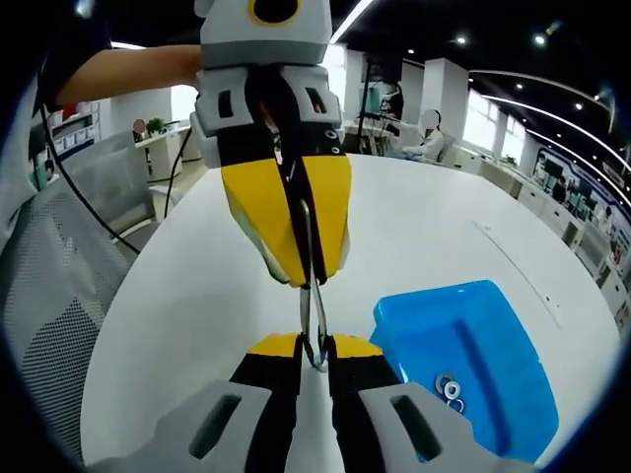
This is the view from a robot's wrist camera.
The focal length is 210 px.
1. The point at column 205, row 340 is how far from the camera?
Around 137 millimeters
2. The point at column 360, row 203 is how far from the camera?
Around 355 millimeters
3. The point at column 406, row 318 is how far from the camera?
Around 132 millimeters
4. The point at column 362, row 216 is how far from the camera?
Around 317 millimeters
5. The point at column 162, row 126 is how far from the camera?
Around 2449 millimeters
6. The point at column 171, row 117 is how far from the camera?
Around 3166 millimeters
